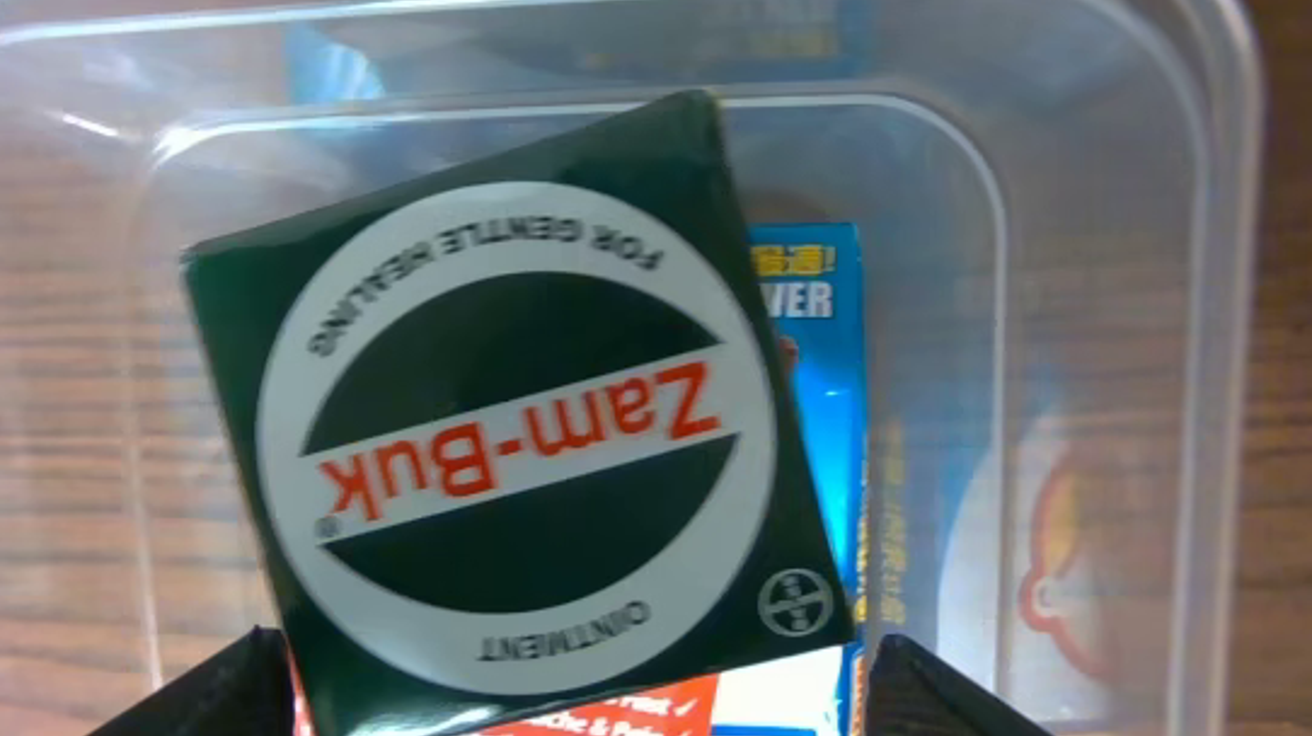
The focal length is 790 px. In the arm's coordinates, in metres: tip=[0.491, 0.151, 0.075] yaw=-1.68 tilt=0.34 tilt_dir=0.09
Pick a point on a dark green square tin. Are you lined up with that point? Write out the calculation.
Dark green square tin: pixel (514, 449)
Going straight down, the gripper lands at: (577, 696)
Gap right in the picture ≈ -0.006 m
Gap up in the picture ≈ 0.030 m
Picture right, in the arm's axes = (cos(yaw), sin(yaw)) = (cos(-1.68), sin(-1.68)) = (-0.109, -0.994)
Picture up, in the arm's axes = (-sin(yaw), cos(yaw)) = (0.994, -0.109)
Move = gap right × picture right + gap up × picture up = -0.006 × (-0.109, -0.994) + 0.030 × (0.994, -0.109) = (0.030, 0.003) m
Goal = tip + move = (0.491, 0.151) + (0.030, 0.003) = (0.521, 0.154) m
Length of the move = √(0.030² + 0.003²) = 0.030 m
Lined up (within 0.02 m)? 0.030 ≥ 0.02, so no
